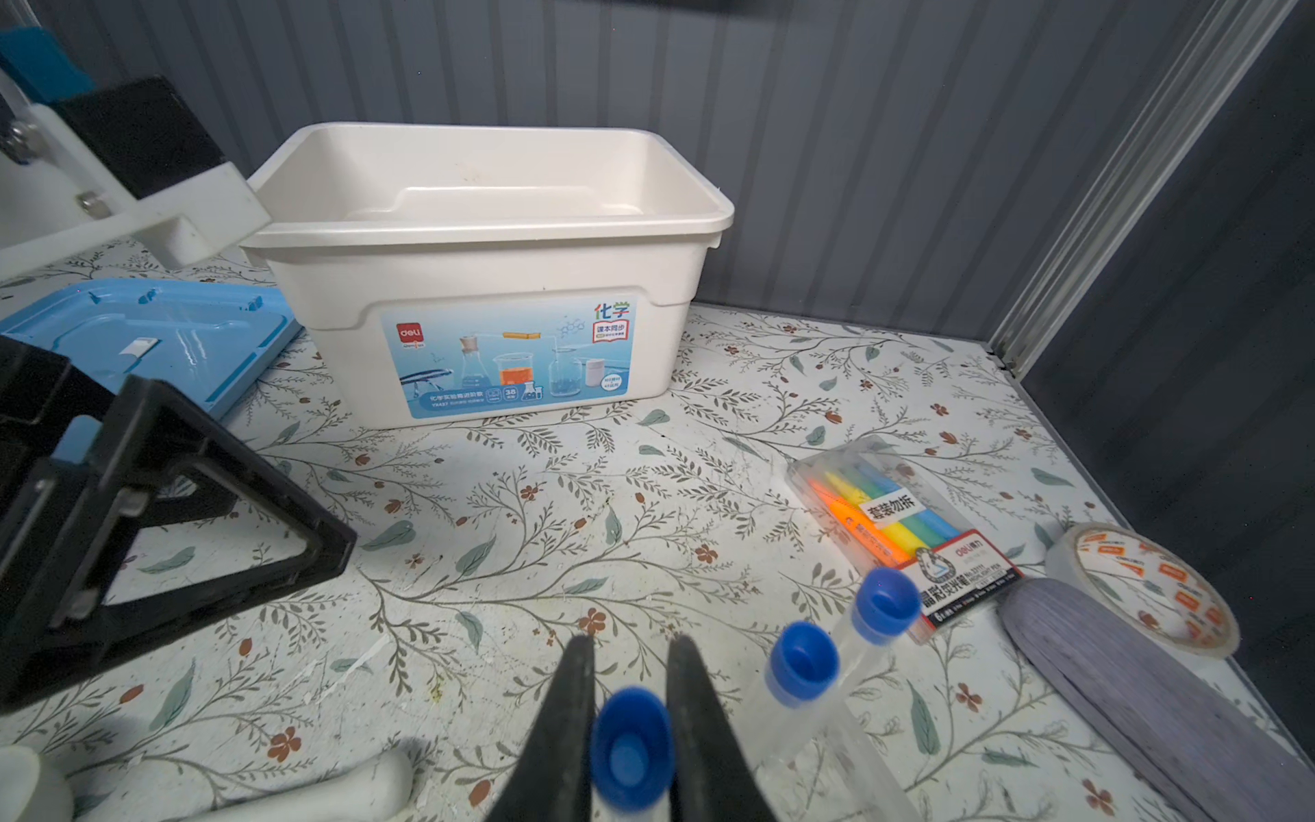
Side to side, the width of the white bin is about 28 cm.
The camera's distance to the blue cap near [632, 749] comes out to 7 cm.
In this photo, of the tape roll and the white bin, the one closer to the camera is the white bin.
